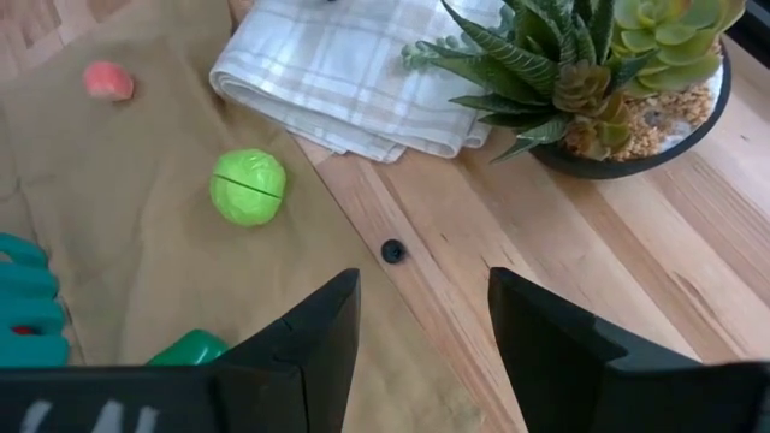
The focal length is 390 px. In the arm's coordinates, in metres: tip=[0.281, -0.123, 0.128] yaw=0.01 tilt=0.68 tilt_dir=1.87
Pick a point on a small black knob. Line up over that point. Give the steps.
Small black knob: pixel (394, 250)
Going straight down, the gripper lands at: (459, 311)
Error right in the picture ≈ -0.040 m
Error up in the picture ≈ 0.037 m
Picture right, in the arm's axes = (cos(yaw), sin(yaw)) = (cos(0.01), sin(0.01)) = (1.000, 0.010)
Picture up, in the arm's axes = (-sin(yaw), cos(yaw)) = (-0.010, 1.000)
Move = error right · picture right + error up · picture up = -0.040 · (1.000, 0.010) + 0.037 · (-0.010, 1.000) = (-0.040, 0.037) m
Target = tip + move = (0.281, -0.123) + (-0.040, 0.037) = (0.241, -0.086) m
Length of the move = √((-0.040)² + 0.037²) = 0.054 m
Lined up already (within 0.02 m)? 0.054 ≥ 0.02, so no
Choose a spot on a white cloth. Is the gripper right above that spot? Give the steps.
White cloth: pixel (308, 66)
Going straight down, the gripper lands at: (459, 311)
Error right in the picture ≈ -0.097 m
Error up in the picture ≈ 0.169 m
Picture right, in the arm's axes = (cos(yaw), sin(yaw)) = (cos(0.01), sin(0.01)) = (1.000, 0.010)
Picture up, in the arm's axes = (-sin(yaw), cos(yaw)) = (-0.010, 1.000)
Move = error right · picture right + error up · picture up = -0.097 · (1.000, 0.010) + 0.169 · (-0.010, 1.000) = (-0.099, 0.168) m
Target = tip + move = (0.281, -0.123) + (-0.099, 0.168) = (0.182, 0.045) m
Length of the move = √((-0.099)² + 0.168²) = 0.195 m
Lined up (within 0.02 m)? 0.195 ≥ 0.02, so no
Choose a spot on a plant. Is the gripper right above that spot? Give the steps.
Plant: pixel (677, 28)
Going straight down, the gripper lands at: (459, 311)
Error right in the picture ≈ 0.105 m
Error up in the picture ≈ 0.116 m
Picture right, in the arm's axes = (cos(yaw), sin(yaw)) = (cos(0.01), sin(0.01)) = (1.000, 0.010)
Picture up, in the arm's axes = (-sin(yaw), cos(yaw)) = (-0.010, 1.000)
Move = error right · picture right + error up · picture up = 0.105 · (1.000, 0.010) + 0.116 · (-0.010, 1.000) = (0.104, 0.117) m
Target = tip + move = (0.281, -0.123) + (0.104, 0.117) = (0.385, -0.006) m
Length of the move = √(0.104² + 0.117²) = 0.157 m
Lined up (within 0.02 m)? 0.157 ≥ 0.02, so no
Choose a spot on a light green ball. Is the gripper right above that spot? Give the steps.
Light green ball: pixel (247, 185)
Going straight down, the gripper lands at: (459, 311)
Error right in the picture ≈ -0.128 m
Error up in the picture ≈ 0.076 m
Picture right, in the arm's axes = (cos(yaw), sin(yaw)) = (cos(0.01), sin(0.01)) = (1.000, 0.010)
Picture up, in the arm's axes = (-sin(yaw), cos(yaw)) = (-0.010, 1.000)
Move = error right · picture right + error up · picture up = -0.128 · (1.000, 0.010) + 0.076 · (-0.010, 1.000) = (-0.129, 0.075) m
Target = tip + move = (0.281, -0.123) + (-0.129, 0.075) = (0.152, -0.048) m
Length of the move = √((-0.129)² + 0.075²) = 0.149 m
Lined up (within 0.02 m)? 0.149 ≥ 0.02, so no
